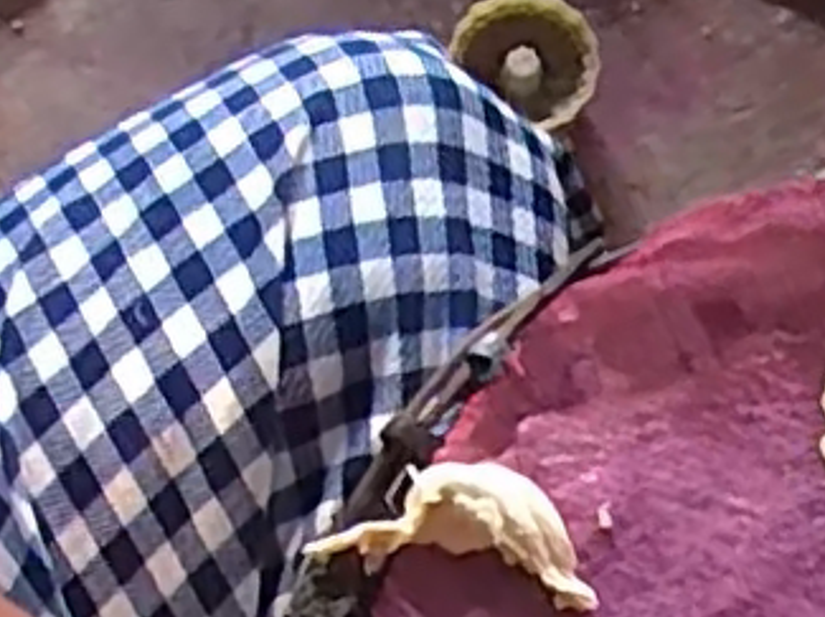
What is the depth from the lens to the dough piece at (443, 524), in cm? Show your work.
Opposite edges: (304, 552), (598, 607)
Actual size across the view ≈ 8.0 cm
Size in the image = √((598 − 304)² + (607 − 552)²) = 299 px
Focal length ≈ 1410 px
Depth = focal length × actual size / size in the image = 1410 × 8.0 / 299 = 37.7 cm
